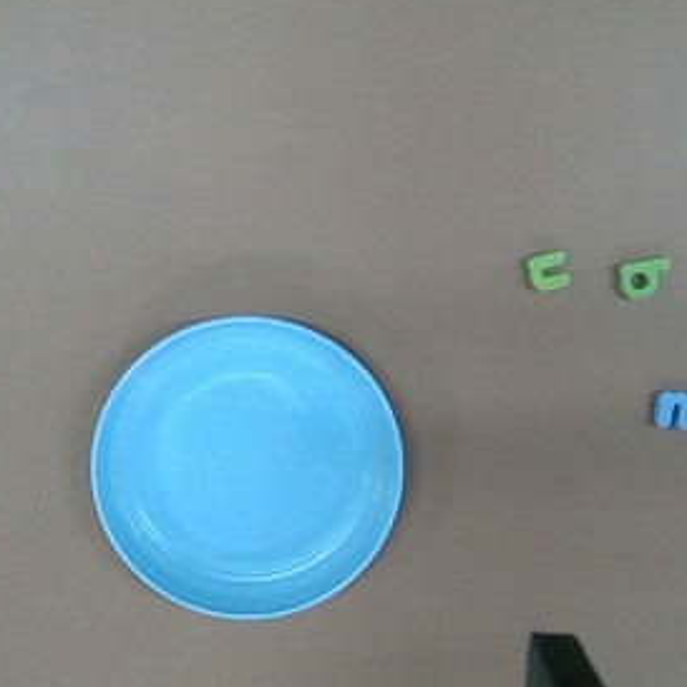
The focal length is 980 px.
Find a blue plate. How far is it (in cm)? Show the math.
Location: (250, 449)
Endpoints: (91, 468), (401, 468)
Span in the image = 401 - 91 = 310 px
Real span: about 19.9 cm
Depth = focal length * real span / span in the image = 980 * 19.9 / 310 = 62.9 cm
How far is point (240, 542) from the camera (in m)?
0.649
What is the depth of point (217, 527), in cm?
64.8
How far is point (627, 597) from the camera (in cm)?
66.3
